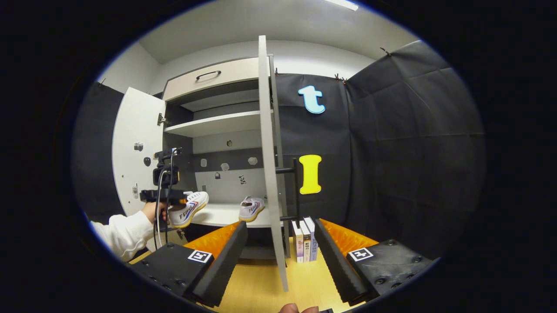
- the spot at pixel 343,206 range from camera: 105.2 cm.
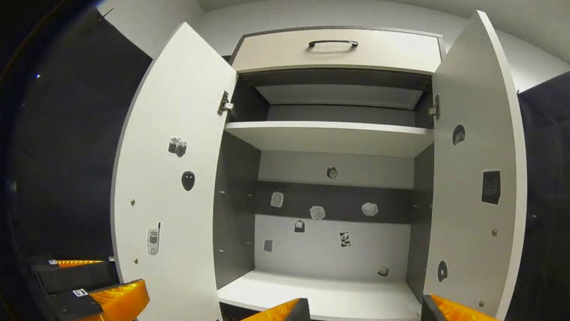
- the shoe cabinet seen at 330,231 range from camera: 69.4 cm.
